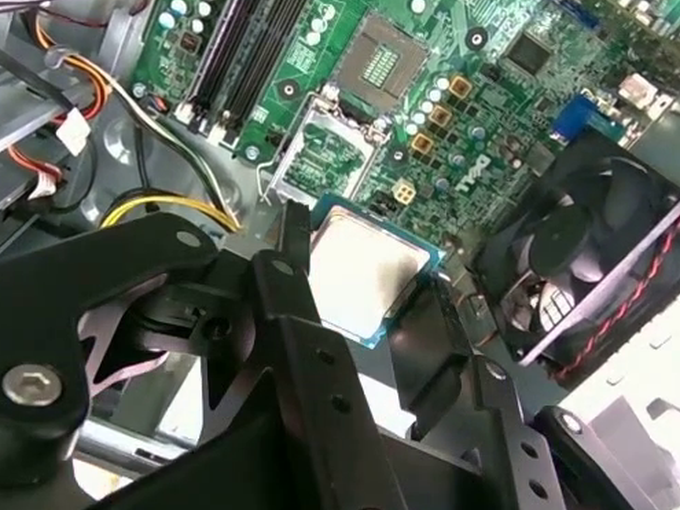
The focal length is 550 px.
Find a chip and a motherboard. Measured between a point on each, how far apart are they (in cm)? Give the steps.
Chip: pixel (382, 62), depth ≈ 29.7 cm
Motherboard: pixel (416, 99), depth ≈ 30.9 cm
Difference across the image ≈ 2.6 cm
Depth difference = 30.9 − 29.7 = 1.2 cm
Distance = √(difference across the image² + depth difference²) = √(2.6² + 1.2²) = 2.9 cm
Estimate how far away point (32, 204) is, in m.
0.293
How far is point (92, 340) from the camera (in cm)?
8.8
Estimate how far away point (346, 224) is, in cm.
14.1
